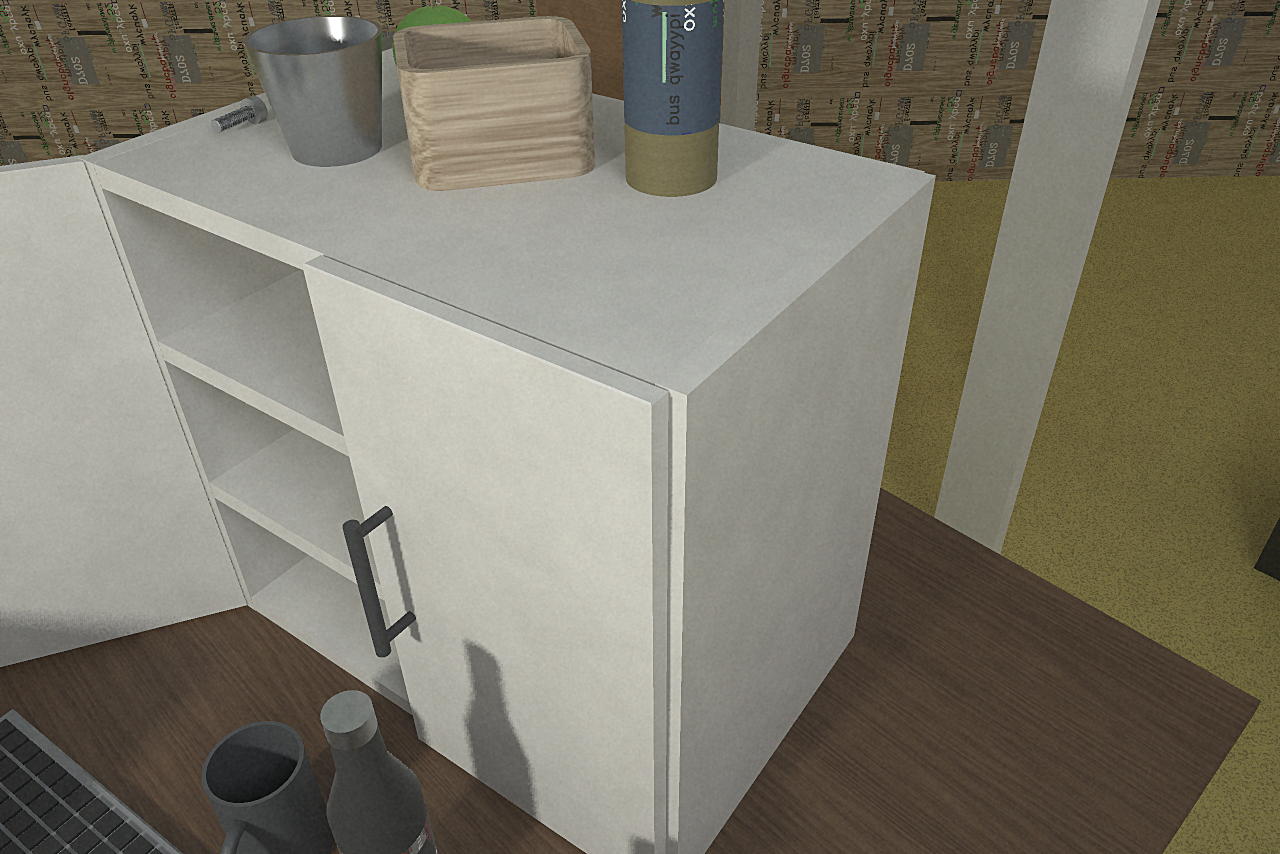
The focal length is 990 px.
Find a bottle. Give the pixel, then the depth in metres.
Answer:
(371, 785), 0.607 metres

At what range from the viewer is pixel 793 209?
2.007 feet

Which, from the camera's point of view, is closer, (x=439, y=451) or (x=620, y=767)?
(x=439, y=451)

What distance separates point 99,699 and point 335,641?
0.678ft

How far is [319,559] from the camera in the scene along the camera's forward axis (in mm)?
803

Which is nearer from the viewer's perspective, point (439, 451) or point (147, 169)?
point (439, 451)

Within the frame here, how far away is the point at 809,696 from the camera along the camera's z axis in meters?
0.860

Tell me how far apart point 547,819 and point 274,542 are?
38.3cm

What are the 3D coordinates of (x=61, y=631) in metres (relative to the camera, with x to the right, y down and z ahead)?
(-0.525, 0.186, 0.902)

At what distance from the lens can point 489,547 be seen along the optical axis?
1.980ft

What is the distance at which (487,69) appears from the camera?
0.601m

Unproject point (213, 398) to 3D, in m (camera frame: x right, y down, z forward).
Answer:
(-0.357, -0.024, 0.831)

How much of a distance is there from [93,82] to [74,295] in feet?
8.892

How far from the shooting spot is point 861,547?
82.9 cm

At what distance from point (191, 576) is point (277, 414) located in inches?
11.55

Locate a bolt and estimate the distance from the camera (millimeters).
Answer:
(247,113), 726 millimeters

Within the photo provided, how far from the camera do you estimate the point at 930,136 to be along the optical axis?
122.12 inches

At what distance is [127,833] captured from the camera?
75.6cm
